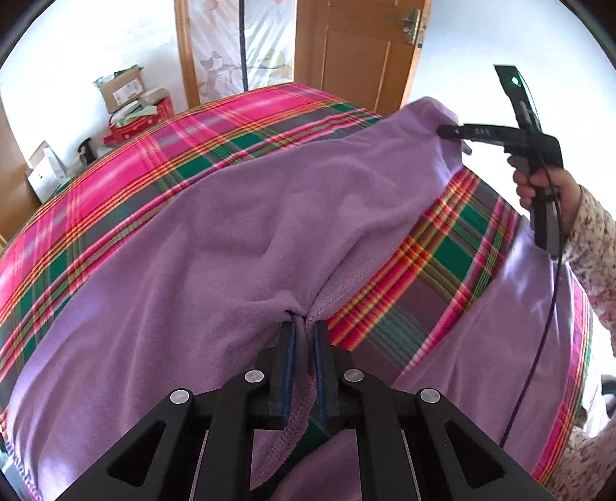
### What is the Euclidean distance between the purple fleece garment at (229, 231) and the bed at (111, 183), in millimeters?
~229 mm

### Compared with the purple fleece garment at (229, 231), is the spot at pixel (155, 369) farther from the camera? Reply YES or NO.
NO

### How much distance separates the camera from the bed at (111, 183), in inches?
~9 in

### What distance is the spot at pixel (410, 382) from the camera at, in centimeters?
~13 cm

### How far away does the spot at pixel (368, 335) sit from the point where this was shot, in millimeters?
~158 mm

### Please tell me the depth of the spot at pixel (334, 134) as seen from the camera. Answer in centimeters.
~31 cm

